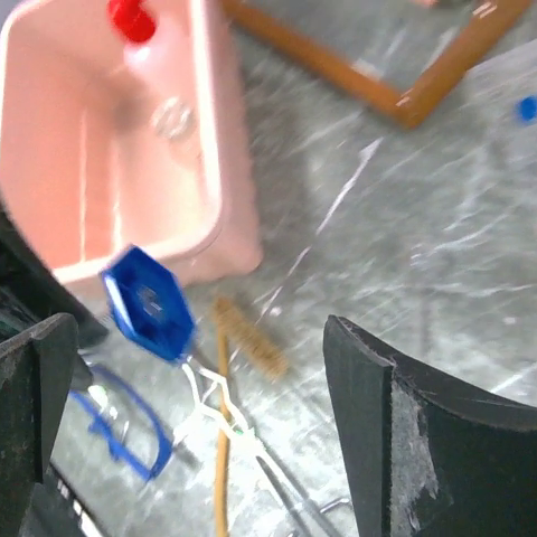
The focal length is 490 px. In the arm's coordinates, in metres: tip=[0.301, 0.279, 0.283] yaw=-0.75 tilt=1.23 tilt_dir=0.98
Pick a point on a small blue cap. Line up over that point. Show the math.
Small blue cap: at (530, 106)
Going straight down, the gripper lands at: (355, 390)
Error right in the image ≈ 0.138 m
Error up in the image ≈ 0.159 m
Image right, in the arm's axes = (cos(yaw), sin(yaw)) = (cos(-0.75), sin(-0.75)) = (0.732, -0.682)
Image up, in the arm's axes = (-sin(yaw), cos(yaw)) = (0.682, 0.732)
Move = error right * image right + error up * image up = 0.138 * (0.732, -0.682) + 0.159 * (0.682, 0.732) = (0.209, 0.022) m
Target = tip + move = (0.301, 0.279) + (0.209, 0.022) = (0.510, 0.301) m
Length of the move = sqrt(0.209^2 + 0.022^2) = 0.210 m
Lined up before moving (within 0.02 m)? 0.210 >= 0.02, so no
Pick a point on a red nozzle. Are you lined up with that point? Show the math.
Red nozzle: at (138, 28)
Going straight down, the gripper lands at: (355, 390)
Error right in the image ≈ -0.126 m
Error up in the image ≈ 0.288 m
Image right, in the arm's axes = (cos(yaw), sin(yaw)) = (cos(-0.75), sin(-0.75)) = (0.732, -0.682)
Image up, in the arm's axes = (-sin(yaw), cos(yaw)) = (0.682, 0.732)
Move = error right * image right + error up * image up = -0.126 * (0.732, -0.682) + 0.288 * (0.682, 0.732) = (0.104, 0.297) m
Target = tip + move = (0.301, 0.279) + (0.104, 0.297) = (0.405, 0.576) m
Length of the move = sqrt(0.104^2 + 0.297^2) = 0.315 m
Lined up (within 0.02 m)? 0.315 >= 0.02, so no
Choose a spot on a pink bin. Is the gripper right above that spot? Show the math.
Pink bin: at (99, 190)
Going straight down, the gripper lands at: (355, 390)
Error right in the image ≈ -0.247 m
Error up in the image ≈ 0.217 m
Image right, in the arm's axes = (cos(yaw), sin(yaw)) = (cos(-0.75), sin(-0.75)) = (0.732, -0.682)
Image up, in the arm's axes = (-sin(yaw), cos(yaw)) = (0.682, 0.732)
Move = error right * image right + error up * image up = -0.247 * (0.732, -0.682) + 0.217 * (0.682, 0.732) = (-0.033, 0.327) m
Target = tip + move = (0.301, 0.279) + (-0.033, 0.327) = (0.268, 0.606) m
Length of the move = sqrt((-0.033)^2 + 0.327^2) = 0.329 m
Lined up (within 0.02 m)? 0.329 >= 0.02, so no
